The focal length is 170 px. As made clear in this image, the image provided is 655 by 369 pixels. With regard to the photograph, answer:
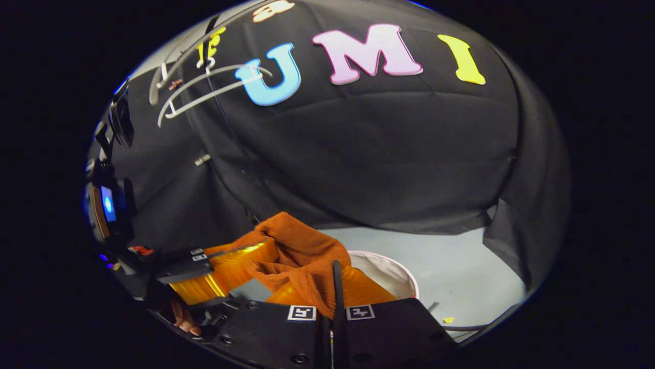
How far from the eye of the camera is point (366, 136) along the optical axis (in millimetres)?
626

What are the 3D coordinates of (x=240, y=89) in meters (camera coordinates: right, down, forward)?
(-0.416, -0.527, 0.547)

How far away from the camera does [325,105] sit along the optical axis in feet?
1.888

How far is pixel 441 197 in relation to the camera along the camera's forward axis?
731 mm

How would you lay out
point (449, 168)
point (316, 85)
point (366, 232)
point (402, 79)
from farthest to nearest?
point (366, 232) → point (449, 168) → point (316, 85) → point (402, 79)

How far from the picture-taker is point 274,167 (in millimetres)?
821

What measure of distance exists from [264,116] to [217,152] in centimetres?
41.1

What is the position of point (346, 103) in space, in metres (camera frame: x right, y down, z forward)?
(0.068, -0.372, 0.550)

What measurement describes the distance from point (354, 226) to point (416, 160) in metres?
0.728

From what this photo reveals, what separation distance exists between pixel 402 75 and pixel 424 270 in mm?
1182

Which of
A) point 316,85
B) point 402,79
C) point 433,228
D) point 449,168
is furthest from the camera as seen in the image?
point 433,228

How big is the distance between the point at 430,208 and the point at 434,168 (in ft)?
1.007

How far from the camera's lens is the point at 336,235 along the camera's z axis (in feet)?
3.875

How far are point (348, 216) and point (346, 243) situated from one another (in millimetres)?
291

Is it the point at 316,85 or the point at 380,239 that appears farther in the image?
the point at 380,239

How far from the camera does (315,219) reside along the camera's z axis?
3.503 feet

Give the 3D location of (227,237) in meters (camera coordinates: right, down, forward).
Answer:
(-0.830, 0.454, 1.097)

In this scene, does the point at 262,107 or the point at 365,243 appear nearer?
the point at 262,107

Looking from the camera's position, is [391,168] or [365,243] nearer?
[391,168]

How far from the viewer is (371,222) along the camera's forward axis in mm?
969

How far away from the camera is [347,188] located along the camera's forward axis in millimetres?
829

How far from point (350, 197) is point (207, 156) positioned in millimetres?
917

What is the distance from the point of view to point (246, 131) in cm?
70.3
